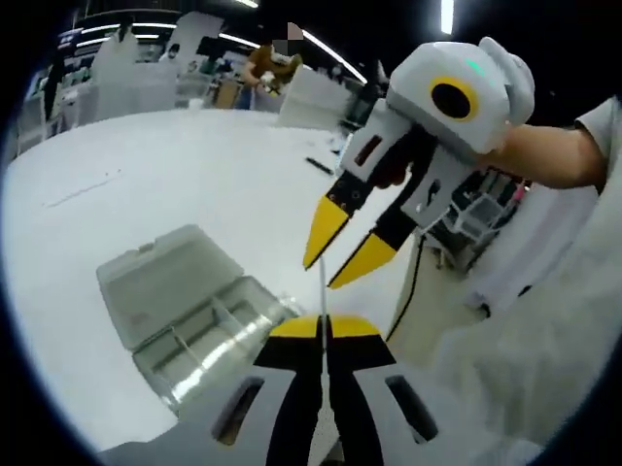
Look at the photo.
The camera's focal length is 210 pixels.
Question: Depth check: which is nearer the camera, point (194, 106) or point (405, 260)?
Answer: point (405, 260)

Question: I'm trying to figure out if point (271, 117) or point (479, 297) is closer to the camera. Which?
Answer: point (271, 117)

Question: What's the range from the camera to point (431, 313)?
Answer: approx. 1.562 m

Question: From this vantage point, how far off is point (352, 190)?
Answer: approx. 0.127 m

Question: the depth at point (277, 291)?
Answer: approx. 0.266 m

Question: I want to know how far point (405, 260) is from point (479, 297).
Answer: approx. 2.336 m

